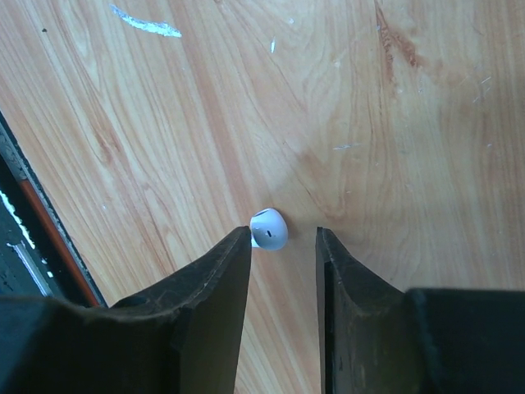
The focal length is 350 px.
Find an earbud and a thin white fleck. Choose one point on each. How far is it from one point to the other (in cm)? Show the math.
Earbud: at (268, 225), depth ~ 15.5 cm
Thin white fleck: at (159, 28), depth ~ 14.2 cm
Gap in the image plane ~ 9.2 cm
Depth gap = 15.5 - 14.2 = 1.3 cm
Total distance = sqrt(gap in the image plane**2 + depth gap**2) = sqrt(9.2**2 + 1.3**2) = 9.3 cm
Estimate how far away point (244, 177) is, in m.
0.156
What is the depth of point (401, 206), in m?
0.138
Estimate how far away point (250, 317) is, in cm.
18.9
